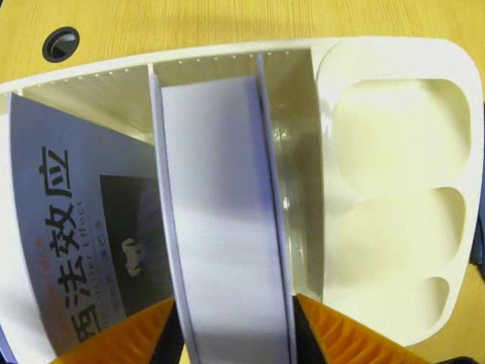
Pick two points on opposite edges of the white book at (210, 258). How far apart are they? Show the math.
Real span ≈ 3.9 cm
Edge pixels: (169, 264), (285, 249)
Apparent span = √((285 − 169)² + (264 − 249)²) = 117 px
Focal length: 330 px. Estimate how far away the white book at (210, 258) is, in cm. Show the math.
Distance = focal length × real span ÷ apparent span = 330 × 3.9 ÷ 117 = 11.0 cm
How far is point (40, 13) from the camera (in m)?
0.347
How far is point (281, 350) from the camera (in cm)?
10.0
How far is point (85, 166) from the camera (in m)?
0.147
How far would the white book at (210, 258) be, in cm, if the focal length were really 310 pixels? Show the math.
Distance = focal length × real span ÷ apparent span = 310 × 3.9 ÷ 117 = 10.3 cm
